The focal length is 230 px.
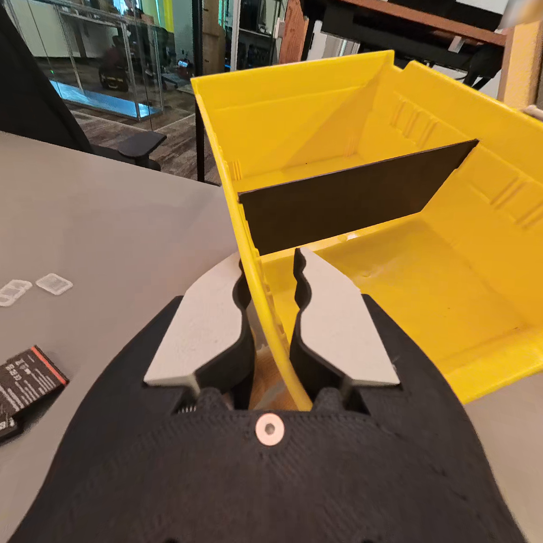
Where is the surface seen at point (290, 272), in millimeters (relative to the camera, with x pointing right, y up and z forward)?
(18, -1, 213)

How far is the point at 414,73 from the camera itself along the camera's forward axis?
0.706 feet

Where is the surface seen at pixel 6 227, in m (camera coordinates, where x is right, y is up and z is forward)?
(-0.404, 0.067, 0.348)

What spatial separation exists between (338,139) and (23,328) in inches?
16.64

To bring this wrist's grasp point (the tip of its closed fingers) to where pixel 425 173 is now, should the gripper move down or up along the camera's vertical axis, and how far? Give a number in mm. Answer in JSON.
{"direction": "up", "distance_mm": 70}

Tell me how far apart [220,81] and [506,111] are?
8.78 inches

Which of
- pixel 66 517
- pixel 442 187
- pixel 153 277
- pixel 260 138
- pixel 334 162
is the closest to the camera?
pixel 66 517

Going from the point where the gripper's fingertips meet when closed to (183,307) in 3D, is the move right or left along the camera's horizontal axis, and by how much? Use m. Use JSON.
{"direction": "left", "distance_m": 0.034}

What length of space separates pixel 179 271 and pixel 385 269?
26.5 cm

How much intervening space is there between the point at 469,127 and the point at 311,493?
0.260 meters

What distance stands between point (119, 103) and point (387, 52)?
4.052m

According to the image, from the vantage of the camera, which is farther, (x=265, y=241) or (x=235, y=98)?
(x=235, y=98)

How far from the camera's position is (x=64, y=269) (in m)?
0.314

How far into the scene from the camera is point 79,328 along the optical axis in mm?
264

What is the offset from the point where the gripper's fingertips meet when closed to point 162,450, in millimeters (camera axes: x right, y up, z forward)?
(-22, -47, -97)

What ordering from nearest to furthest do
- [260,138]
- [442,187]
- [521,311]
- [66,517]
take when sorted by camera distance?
[66,517] < [521,311] < [442,187] < [260,138]

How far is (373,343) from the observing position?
7.3 cm

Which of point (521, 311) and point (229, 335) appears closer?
point (229, 335)

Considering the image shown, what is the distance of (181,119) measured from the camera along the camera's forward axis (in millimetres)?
3272

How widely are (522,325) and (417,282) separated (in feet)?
0.243

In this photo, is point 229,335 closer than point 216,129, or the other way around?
point 229,335

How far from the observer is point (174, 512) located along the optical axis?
0.127 feet

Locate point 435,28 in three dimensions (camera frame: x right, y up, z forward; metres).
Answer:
(0.769, 1.141, 1.069)

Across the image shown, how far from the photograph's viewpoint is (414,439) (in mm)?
51

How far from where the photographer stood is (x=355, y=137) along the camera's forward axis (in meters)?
0.286

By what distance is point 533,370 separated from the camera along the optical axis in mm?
123

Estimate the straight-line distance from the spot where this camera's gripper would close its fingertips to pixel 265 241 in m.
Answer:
0.053
